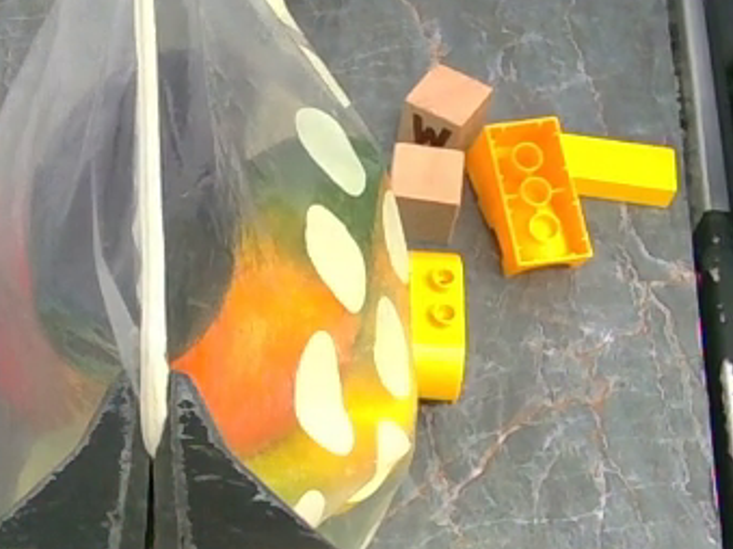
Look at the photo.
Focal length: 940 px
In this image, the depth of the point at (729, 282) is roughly 43.2 cm.
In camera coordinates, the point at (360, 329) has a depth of 24.8 cm.
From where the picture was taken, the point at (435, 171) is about 41.3 cm away.
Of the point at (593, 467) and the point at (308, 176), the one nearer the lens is the point at (308, 176).
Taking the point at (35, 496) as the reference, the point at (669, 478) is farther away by 29.0 cm.
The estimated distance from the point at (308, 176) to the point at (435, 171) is 17.2 cm.
